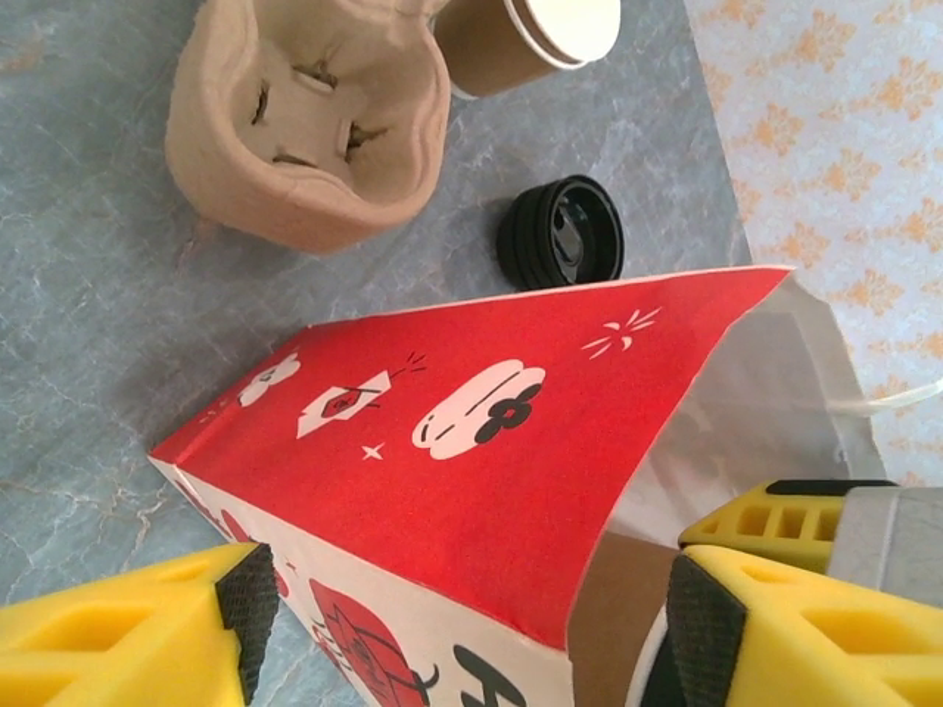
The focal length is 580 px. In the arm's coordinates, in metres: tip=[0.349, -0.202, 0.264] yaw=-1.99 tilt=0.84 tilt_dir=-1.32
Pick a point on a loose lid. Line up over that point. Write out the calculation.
Loose lid: pixel (560, 230)
Spot straight below the gripper: (143, 442)
Gap right in the picture ≈ 0.257 m
Gap up in the picture ≈ 0.133 m
Picture right, in the arm's axes = (cos(yaw), sin(yaw)) = (cos(-1.99), sin(-1.99)) = (-0.407, -0.913)
Picture up, in the arm's axes = (-sin(yaw), cos(yaw)) = (0.913, -0.407)
Move = gap right × picture right + gap up × picture up = 0.257 × (-0.407, -0.913) + 0.133 × (0.913, -0.407) = (0.017, -0.289) m
Target = tip + move = (0.349, -0.202) + (0.017, -0.289) = (0.366, -0.491) m
Length of the move = √(0.017² + (-0.289)²) = 0.289 m
Lined up to begin with (within 0.02 m)? 0.289 ≥ 0.02, so no
